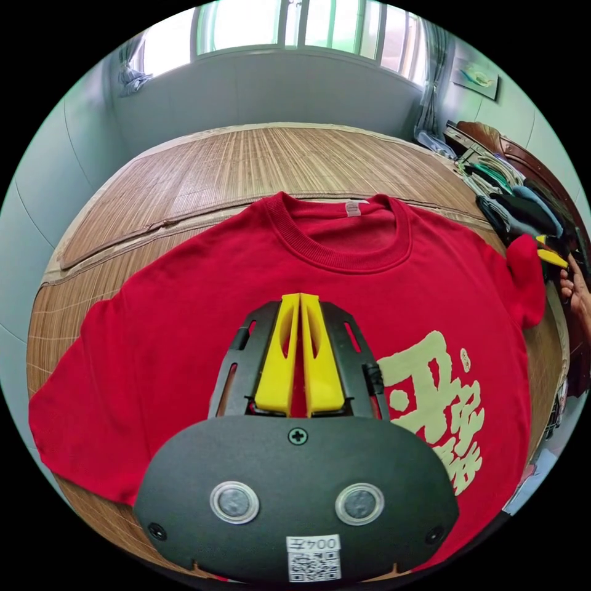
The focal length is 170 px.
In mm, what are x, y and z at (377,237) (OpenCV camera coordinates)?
(98, -80, 194)

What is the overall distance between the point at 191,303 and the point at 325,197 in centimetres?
23.3

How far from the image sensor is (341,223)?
0.638 ft

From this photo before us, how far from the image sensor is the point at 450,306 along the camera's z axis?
0.527 feet

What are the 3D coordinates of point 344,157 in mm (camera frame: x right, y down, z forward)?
(119, -367, 342)

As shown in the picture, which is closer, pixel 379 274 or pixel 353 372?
pixel 353 372

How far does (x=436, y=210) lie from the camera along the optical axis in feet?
0.895

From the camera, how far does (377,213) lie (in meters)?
0.211

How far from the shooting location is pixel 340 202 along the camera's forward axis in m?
0.234

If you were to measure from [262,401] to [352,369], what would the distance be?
0.042 meters

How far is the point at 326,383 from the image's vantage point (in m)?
0.069

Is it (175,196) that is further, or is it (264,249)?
(175,196)

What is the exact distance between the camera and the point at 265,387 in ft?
0.218

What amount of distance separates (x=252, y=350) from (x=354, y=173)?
0.388 metres

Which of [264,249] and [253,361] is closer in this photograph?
[253,361]

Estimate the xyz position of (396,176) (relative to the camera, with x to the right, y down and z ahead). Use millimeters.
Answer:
(245, -312, 324)

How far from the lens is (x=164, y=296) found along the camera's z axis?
0.467 feet

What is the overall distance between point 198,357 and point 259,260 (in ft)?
0.344

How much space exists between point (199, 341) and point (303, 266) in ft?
0.381

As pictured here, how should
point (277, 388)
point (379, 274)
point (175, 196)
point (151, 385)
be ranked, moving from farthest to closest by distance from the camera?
point (175, 196) → point (379, 274) → point (151, 385) → point (277, 388)

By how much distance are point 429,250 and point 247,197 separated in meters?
0.275

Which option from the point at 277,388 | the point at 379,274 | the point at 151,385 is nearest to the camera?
the point at 277,388

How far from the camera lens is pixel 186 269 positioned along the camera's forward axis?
6.11 inches
